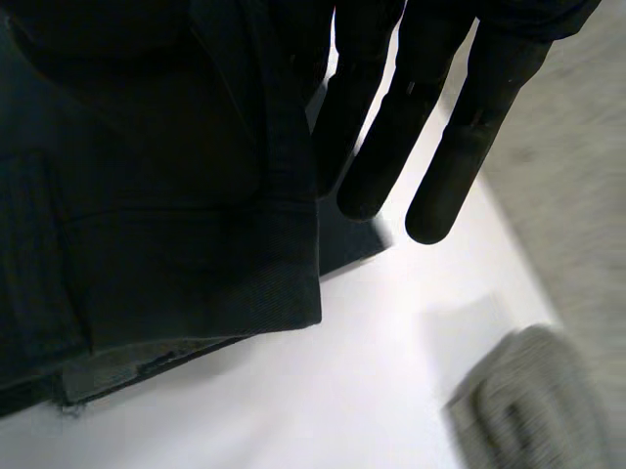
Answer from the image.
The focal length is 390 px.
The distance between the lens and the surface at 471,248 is 48 cm.
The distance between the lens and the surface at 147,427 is 17 cm.
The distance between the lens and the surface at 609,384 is 57 cm.
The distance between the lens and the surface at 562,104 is 55 cm.
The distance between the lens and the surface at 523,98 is 58 cm.
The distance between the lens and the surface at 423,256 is 39 cm.
